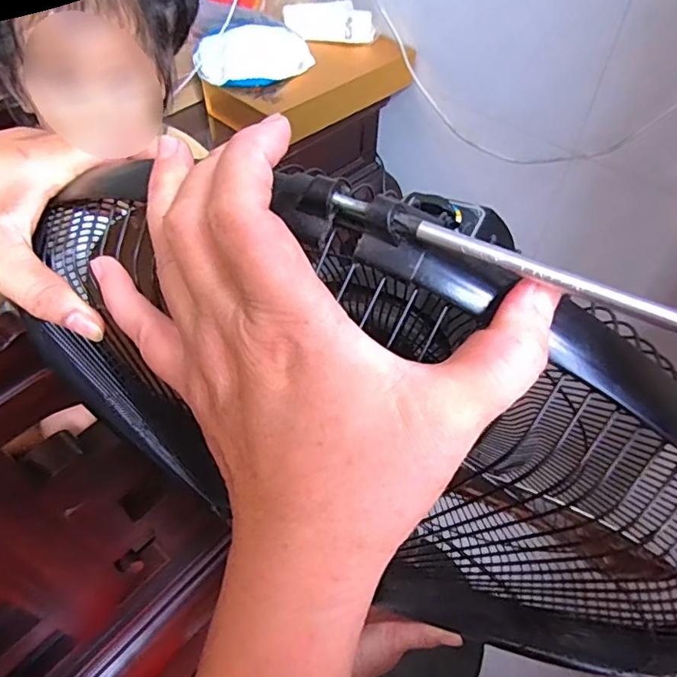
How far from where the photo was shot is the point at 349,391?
0.160 metres

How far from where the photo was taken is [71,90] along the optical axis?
0.508 meters

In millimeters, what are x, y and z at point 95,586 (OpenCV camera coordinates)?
(-351, 359, 790)

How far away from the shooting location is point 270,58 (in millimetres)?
1047

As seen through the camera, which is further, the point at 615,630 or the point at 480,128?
the point at 480,128

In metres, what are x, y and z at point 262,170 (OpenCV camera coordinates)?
(-0.022, -0.049, 0.160)

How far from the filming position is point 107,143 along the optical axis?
543mm

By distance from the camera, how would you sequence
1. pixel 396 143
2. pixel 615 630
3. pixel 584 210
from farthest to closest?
pixel 396 143
pixel 584 210
pixel 615 630

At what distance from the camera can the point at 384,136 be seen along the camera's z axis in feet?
4.172

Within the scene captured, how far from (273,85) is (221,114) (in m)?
0.125

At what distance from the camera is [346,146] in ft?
4.217

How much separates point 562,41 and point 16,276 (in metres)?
1.036

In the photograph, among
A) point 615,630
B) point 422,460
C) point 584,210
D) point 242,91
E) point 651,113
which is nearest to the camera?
point 422,460

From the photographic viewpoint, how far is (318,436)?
16.0cm

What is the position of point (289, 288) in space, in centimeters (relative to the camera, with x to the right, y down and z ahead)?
(-1.4, -1.4, 15.9)

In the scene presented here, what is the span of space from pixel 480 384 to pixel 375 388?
0.030 m

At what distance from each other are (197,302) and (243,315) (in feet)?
0.063

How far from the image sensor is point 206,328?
0.175m

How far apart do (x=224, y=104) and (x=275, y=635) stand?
41.65 inches

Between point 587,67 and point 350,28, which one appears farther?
point 350,28

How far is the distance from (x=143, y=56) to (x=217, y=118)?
0.609m

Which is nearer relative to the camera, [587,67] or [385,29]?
[587,67]

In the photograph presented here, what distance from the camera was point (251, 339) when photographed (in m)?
0.165
